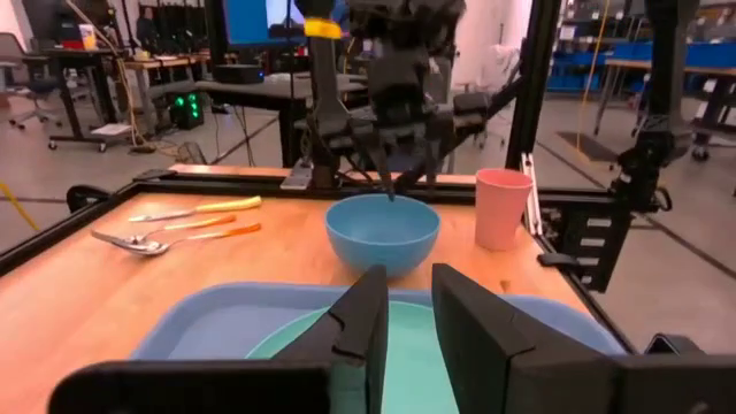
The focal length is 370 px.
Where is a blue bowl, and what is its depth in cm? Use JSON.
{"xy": [383, 234], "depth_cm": 53.2}
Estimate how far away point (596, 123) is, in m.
3.862
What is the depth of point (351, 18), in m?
0.435
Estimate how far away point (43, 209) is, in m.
2.362
